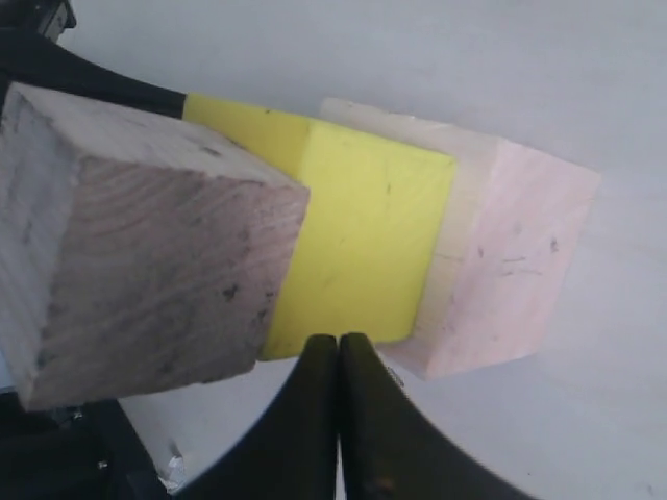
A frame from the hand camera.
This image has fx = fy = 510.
Prompt: The spot at 383,145 is how far from the camera?
[A] 18 in [B] 12 in [C] 8 in [D] 5 in
Response: [D]

Prompt: The spot at 537,74 is how far from the camera?
[A] 9 in [B] 17 in
Response: [A]

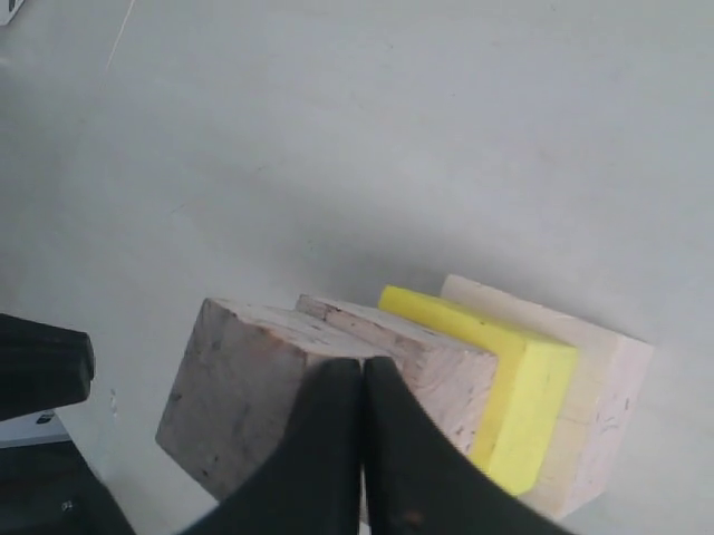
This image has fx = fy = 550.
Prompt: The spot at 624,263 is how far from the camera?
[A] 12 in [B] 6 in [C] 3 in [D] 1 in
Response: [A]

Prompt: The spot at 341,438 is how far from the camera?
[A] 7 in [B] 3 in
Response: [B]

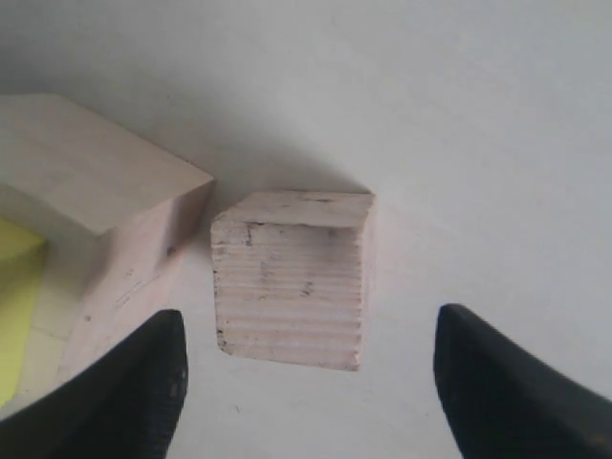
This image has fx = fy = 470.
Prompt: The spot at 292,157 is how far from the camera?
[A] 16 in [B] 8 in
Response: [B]

Prompt: The spot at 195,401 is how far from the camera?
[A] 9 in [B] 15 in
Response: [A]

